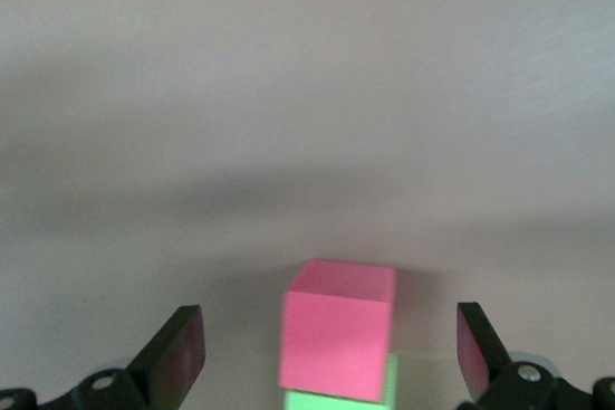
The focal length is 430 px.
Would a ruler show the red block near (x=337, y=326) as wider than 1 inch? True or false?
True.

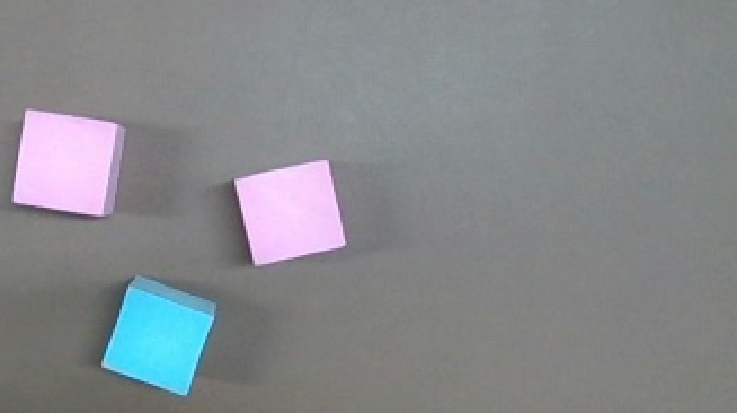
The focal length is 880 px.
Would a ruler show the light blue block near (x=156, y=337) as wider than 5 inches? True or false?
False.

